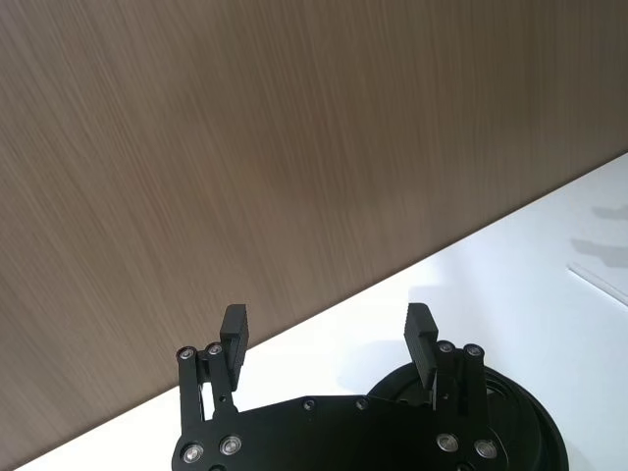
Please tell me whether the surface at column 260, row 185 or the surface at column 103, row 81 is farther from the camera.
a. the surface at column 260, row 185
b. the surface at column 103, row 81
Answer: a
Give the depth of the surface at column 504, row 272 relative to the camera.
a. 147.4 centimetres
b. 41.7 centimetres
c. 63.5 centimetres
d. 96.8 centimetres
Answer: b
Of the two, the surface at column 436, row 102 and the surface at column 614, row 169, which is closest to the camera?
a. the surface at column 436, row 102
b. the surface at column 614, row 169
Answer: a
How far does the surface at column 493, row 44 lie from the point of view of this shot?
a. 43.1 centimetres
b. 143.8 centimetres
c. 64.4 centimetres
d. 96.3 centimetres
Answer: a
